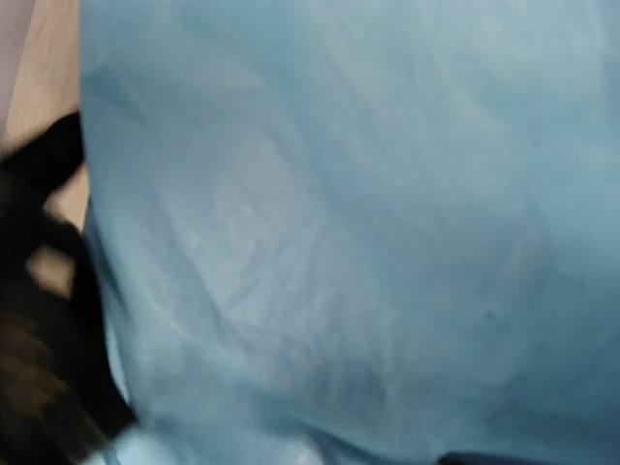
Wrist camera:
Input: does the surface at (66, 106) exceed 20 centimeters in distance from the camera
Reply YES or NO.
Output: YES.
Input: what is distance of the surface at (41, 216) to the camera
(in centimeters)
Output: It's about 12.4 centimeters away.
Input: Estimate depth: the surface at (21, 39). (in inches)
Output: That's 22.5 inches.
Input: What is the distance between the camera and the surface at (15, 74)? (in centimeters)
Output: Maybe 58.9 centimeters.
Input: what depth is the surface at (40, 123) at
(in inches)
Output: Looks like 16.0 inches.
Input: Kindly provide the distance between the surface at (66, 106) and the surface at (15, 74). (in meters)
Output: Just about 0.348 meters.
